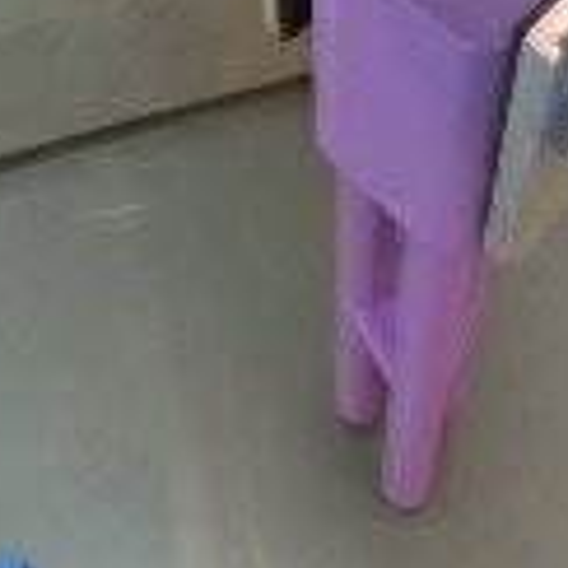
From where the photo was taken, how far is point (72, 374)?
0.268 metres

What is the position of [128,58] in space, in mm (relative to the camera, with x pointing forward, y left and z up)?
(302, 63, 69)

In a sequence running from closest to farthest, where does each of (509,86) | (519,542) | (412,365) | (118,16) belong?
(509,86) → (412,365) → (519,542) → (118,16)

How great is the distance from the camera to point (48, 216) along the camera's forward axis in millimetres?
297

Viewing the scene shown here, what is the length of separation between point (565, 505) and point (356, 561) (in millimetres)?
72

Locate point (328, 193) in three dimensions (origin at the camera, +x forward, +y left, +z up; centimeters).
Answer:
(29.6, -1.9, 2.8)

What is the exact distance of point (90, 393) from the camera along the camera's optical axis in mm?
265

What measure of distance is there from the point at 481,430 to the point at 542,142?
0.463 ft

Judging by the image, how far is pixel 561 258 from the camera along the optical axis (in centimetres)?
27.9

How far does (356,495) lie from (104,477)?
8.4 cm

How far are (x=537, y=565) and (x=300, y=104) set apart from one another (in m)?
0.170

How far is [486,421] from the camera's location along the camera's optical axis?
0.829 feet

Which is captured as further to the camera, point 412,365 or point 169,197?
point 169,197

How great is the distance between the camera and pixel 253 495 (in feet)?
0.808

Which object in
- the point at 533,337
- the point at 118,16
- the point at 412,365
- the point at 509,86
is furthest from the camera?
the point at 118,16

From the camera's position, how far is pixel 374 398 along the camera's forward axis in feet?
0.770

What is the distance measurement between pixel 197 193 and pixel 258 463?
91mm

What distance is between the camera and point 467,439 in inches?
9.86

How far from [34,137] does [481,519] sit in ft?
0.674

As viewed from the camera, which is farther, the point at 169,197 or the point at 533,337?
the point at 169,197

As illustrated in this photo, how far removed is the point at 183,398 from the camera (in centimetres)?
26.2

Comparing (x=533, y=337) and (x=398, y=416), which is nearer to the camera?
(x=398, y=416)

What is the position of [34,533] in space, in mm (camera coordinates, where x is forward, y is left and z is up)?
(245, 79, -60)
